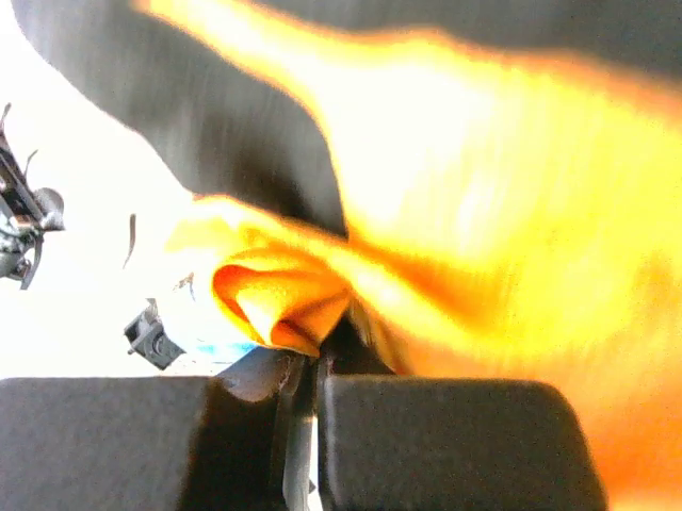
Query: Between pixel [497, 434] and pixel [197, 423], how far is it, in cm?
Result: 2.3 cm
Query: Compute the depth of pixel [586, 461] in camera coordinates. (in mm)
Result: 32 mm
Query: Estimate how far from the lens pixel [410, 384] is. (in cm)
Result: 3.4 cm
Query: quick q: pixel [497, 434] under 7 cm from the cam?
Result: yes
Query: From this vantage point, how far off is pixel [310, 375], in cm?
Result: 8.9 cm
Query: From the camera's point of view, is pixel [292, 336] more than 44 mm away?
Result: yes
